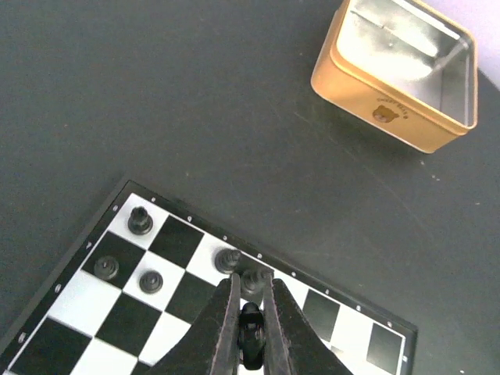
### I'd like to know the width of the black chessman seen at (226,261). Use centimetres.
1.8 cm

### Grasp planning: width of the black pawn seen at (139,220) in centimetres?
1.7 cm

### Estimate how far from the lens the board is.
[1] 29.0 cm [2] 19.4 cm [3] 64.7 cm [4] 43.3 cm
2

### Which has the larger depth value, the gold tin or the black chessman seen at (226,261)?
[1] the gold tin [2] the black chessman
1

